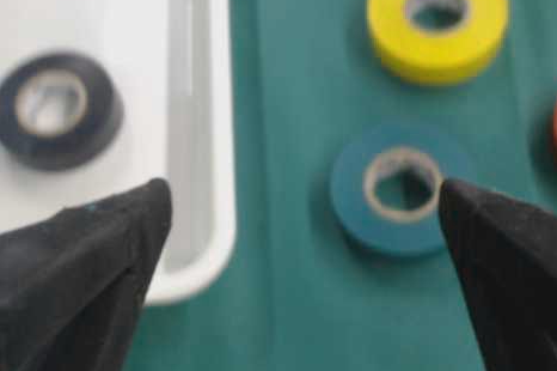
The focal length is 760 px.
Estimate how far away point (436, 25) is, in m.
0.425
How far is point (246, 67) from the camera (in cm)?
42.4
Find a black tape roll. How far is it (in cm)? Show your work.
Pixel: (74, 75)
Edges: (0, 140), (112, 84)
Size in pixels = √((112 − 0)² + (140 − 84)²) = 125 px
True size ≈ 6.4 cm
Depth = focal length × true size / size in pixels = 760 × 6.4 / 125 = 38.9 cm
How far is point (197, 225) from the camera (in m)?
0.380
